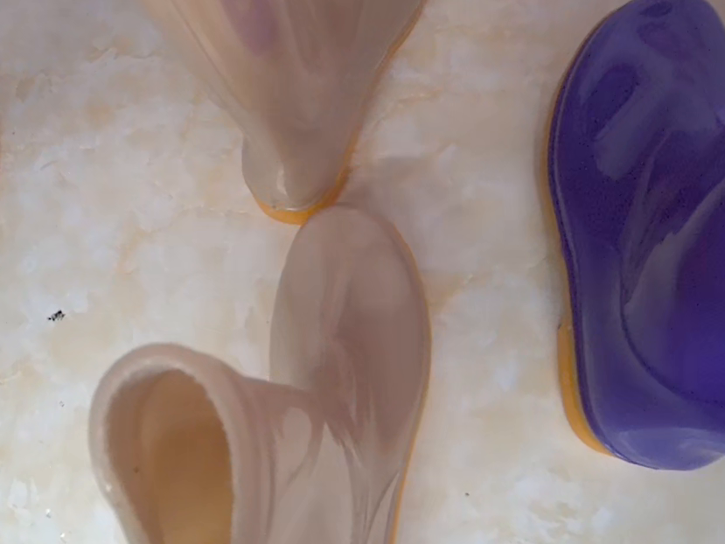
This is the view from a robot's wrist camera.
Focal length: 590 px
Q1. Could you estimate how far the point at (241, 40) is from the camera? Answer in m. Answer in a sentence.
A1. In camera coordinates, the point at (241, 40) has a depth of 0.215 m.

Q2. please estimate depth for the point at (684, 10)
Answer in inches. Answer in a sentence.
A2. The point at (684, 10) has a depth from the camera of 15.2 in.

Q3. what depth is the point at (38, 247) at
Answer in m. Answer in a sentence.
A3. Measured from the camera, the point at (38, 247) is 0.392 m away.

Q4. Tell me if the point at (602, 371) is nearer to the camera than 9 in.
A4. Nope.

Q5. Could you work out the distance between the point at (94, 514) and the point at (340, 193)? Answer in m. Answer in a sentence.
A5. The Euclidean distance from the point at (94, 514) to the point at (340, 193) measures 0.255 m.

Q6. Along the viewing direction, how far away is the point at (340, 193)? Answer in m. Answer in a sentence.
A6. Seen from the camera, the point at (340, 193) lies at a depth of 0.402 m.

